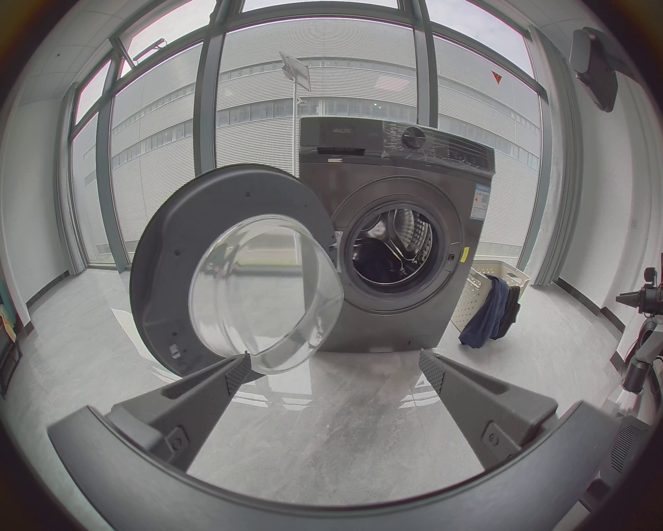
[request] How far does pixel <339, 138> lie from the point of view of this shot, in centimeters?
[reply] 38.3 cm
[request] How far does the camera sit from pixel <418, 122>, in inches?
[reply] 35.4 in
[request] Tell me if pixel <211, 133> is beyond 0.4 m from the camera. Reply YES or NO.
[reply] YES
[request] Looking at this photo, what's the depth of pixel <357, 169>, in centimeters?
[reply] 42.1 cm
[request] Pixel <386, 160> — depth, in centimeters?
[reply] 40.6 cm
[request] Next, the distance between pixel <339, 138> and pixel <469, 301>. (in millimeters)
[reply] 903 mm
